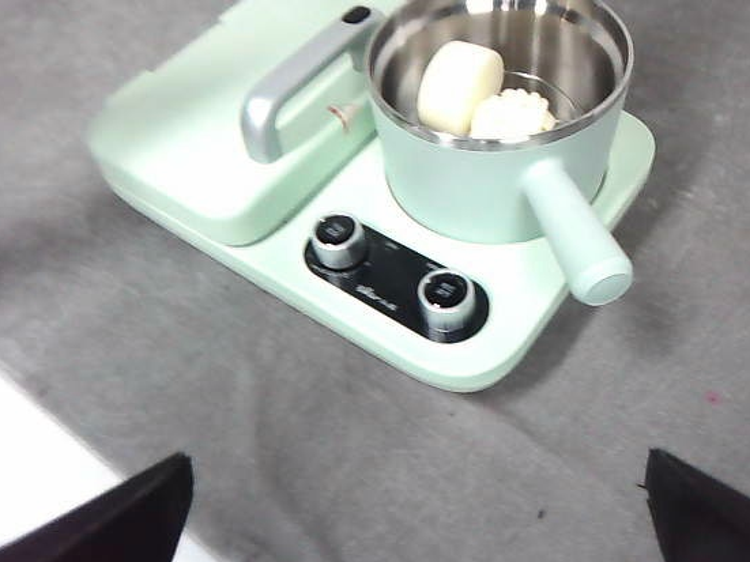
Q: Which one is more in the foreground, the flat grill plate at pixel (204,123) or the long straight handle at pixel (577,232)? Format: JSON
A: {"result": "long straight handle"}
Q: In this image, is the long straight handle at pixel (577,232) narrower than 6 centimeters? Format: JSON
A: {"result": true}
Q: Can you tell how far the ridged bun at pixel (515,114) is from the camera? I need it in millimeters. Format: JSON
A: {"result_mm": 377}
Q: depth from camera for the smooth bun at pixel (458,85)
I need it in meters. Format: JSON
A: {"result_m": 0.385}
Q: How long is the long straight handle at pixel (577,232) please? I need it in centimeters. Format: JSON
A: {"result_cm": 8.6}
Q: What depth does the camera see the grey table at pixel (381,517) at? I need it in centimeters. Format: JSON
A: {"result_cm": 36.4}
